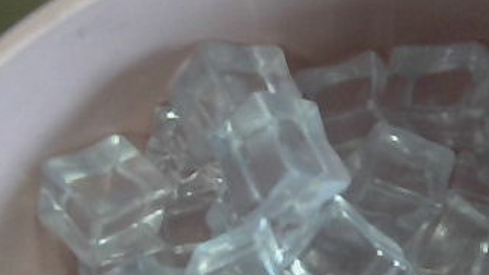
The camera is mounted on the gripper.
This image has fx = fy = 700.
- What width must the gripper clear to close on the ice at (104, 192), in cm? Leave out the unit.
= 3.2
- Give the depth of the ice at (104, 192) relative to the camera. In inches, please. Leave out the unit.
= 6.7
